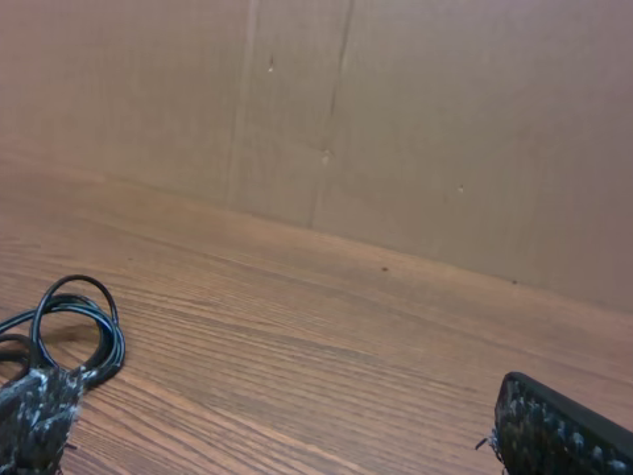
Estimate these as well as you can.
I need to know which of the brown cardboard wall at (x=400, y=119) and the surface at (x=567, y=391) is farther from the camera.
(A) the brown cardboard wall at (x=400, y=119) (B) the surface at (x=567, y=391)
A
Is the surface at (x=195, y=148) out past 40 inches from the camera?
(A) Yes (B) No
B
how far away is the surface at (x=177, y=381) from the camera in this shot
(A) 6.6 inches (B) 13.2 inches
B
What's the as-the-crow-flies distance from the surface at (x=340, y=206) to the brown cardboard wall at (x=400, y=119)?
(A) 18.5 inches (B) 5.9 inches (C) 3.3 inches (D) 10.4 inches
B
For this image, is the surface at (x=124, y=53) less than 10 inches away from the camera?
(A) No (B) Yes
A
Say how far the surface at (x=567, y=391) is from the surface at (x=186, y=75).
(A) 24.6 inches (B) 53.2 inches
A
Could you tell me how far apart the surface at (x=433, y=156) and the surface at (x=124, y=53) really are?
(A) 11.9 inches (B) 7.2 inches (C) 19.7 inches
C
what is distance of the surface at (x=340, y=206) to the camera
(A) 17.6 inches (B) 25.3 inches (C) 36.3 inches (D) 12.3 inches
B
